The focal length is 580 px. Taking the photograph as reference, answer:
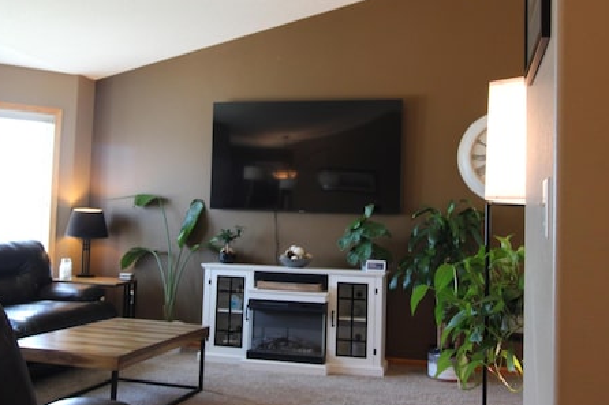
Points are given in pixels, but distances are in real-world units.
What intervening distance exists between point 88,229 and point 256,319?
168 cm

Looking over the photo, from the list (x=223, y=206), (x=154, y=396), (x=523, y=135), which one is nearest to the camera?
(x=523, y=135)

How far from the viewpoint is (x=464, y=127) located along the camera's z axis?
4540 mm

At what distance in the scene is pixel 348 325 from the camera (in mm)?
4286

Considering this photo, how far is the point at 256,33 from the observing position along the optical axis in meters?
5.01

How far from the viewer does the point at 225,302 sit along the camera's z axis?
453cm

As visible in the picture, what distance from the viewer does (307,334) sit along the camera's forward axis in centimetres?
435

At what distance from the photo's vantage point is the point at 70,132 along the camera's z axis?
16.8 feet

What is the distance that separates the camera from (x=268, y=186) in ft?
15.8

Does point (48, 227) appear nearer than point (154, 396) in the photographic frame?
No

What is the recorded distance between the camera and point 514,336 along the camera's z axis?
227 cm

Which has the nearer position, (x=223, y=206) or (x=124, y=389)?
(x=124, y=389)

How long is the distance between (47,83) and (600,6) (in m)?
5.03

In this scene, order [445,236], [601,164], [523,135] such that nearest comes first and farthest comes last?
1. [601,164]
2. [523,135]
3. [445,236]

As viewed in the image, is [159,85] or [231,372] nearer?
[231,372]

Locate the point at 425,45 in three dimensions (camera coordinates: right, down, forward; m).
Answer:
(0.98, -1.27, 4.66)

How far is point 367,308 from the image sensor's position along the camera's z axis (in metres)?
4.22

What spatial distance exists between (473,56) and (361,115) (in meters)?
0.98

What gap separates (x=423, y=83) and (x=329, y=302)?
6.24 feet

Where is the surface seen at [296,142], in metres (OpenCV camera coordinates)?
(-0.06, -0.50, 4.77)

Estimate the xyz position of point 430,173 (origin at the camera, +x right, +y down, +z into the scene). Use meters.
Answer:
(1.00, -0.23, 4.60)

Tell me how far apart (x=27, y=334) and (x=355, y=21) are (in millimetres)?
3416

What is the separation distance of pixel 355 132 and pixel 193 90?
5.12 feet
